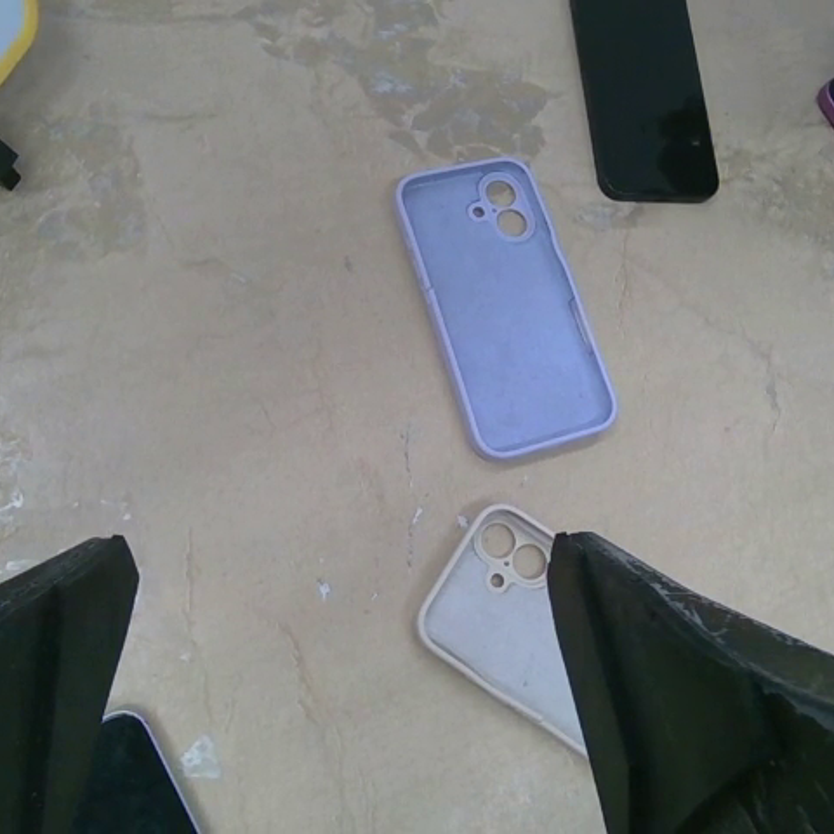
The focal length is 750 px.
Depth to the lavender phone case at (537, 400), please.
Options: 366 mm | 626 mm
Answer: 366 mm
What is the longest dimension of the lavender phone case at (537, 400)?
Options: 103 mm | 153 mm
Answer: 153 mm
